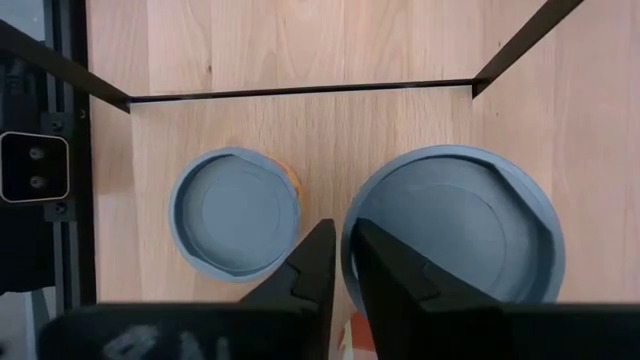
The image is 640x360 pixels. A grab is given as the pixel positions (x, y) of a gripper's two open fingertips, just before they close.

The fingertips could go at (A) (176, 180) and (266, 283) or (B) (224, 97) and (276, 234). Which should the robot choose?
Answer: A

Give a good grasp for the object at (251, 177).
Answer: [[218, 136], [277, 281]]

